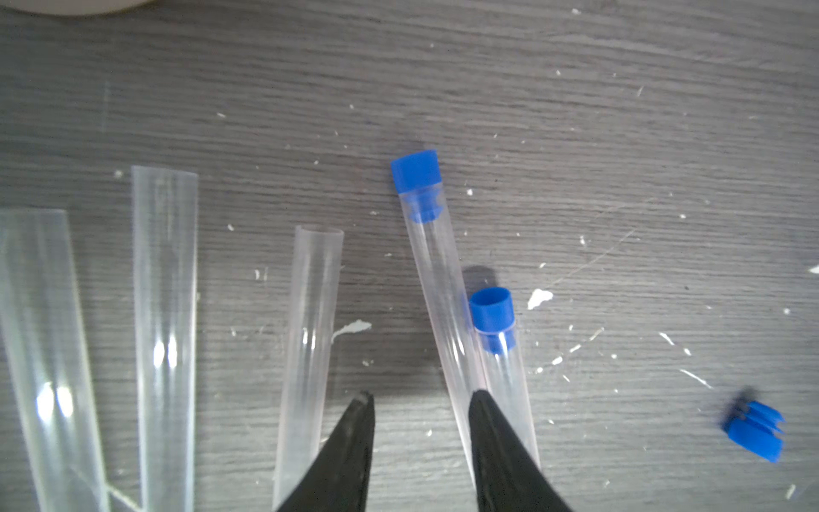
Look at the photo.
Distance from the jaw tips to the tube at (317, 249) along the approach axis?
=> roughly 2.9 cm
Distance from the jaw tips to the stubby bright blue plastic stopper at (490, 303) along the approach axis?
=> roughly 2.0 cm
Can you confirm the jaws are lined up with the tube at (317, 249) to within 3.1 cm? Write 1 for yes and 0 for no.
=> 0
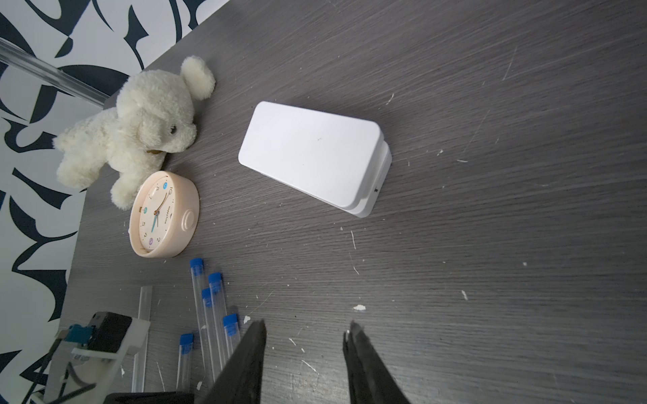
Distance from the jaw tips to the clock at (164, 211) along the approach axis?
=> roughly 22.9 cm
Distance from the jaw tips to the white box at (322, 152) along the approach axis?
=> roughly 12.5 cm
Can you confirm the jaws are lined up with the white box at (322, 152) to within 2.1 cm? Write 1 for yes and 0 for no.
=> 0
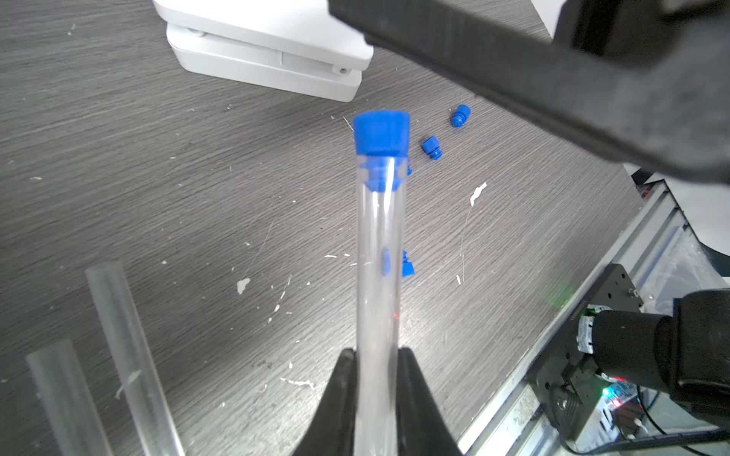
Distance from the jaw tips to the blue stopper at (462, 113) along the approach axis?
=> roughly 24.1 cm
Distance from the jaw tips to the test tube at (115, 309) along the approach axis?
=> roughly 5.3 cm
